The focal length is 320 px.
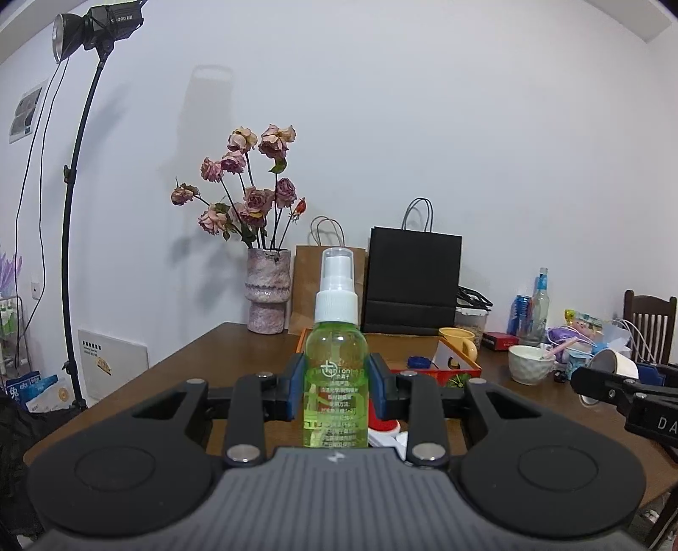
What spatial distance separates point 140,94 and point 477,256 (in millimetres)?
1419

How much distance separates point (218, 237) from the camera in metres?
0.977

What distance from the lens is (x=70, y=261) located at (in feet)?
3.334

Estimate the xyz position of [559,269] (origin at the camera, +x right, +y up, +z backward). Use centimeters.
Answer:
(78.5, 4.7, -92.3)

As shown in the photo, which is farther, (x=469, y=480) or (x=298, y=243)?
(x=298, y=243)

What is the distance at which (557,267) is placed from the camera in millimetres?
923

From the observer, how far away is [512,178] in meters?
0.905

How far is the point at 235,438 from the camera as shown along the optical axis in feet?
0.212

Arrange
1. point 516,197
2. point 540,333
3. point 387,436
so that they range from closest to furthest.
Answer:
1. point 387,436
2. point 540,333
3. point 516,197

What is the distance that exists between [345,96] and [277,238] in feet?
1.696

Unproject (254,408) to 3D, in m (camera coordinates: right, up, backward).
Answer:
(-0.023, -0.035, -0.080)

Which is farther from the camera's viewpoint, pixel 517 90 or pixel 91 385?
pixel 91 385

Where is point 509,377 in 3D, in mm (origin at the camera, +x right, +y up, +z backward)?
(409, -225, -651)

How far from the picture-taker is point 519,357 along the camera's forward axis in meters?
0.601

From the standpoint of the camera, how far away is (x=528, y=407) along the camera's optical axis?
0.075 meters

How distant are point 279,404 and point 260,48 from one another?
1.229m

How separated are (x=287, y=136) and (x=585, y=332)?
1.112m

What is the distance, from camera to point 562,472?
4.3 centimetres

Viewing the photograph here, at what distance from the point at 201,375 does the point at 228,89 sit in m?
0.945

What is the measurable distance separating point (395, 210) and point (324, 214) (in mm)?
219

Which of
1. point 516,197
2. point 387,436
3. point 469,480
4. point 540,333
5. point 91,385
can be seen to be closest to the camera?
point 469,480

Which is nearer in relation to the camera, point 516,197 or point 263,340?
point 263,340

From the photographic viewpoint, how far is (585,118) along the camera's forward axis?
851 mm
